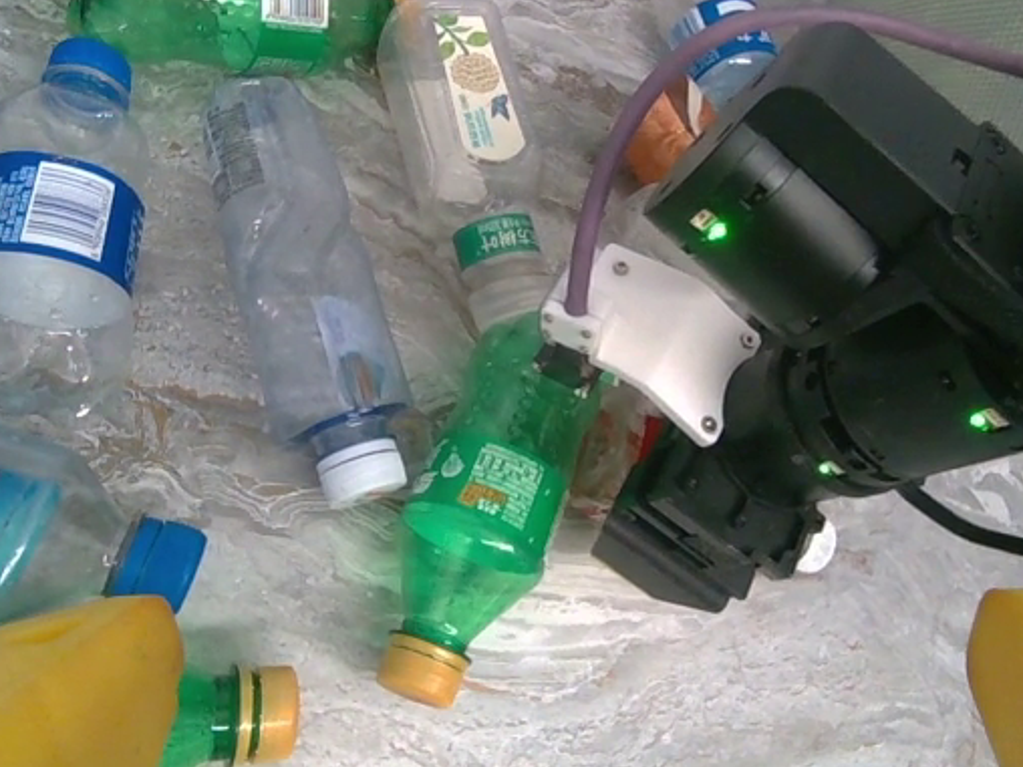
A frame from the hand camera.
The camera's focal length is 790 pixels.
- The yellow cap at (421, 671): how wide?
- 1.9 centimetres
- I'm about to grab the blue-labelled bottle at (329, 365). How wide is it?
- 5.3 centimetres
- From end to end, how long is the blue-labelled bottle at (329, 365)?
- 18.0 centimetres
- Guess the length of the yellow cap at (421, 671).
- 3.0 centimetres
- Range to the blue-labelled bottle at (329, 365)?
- 30.0 centimetres
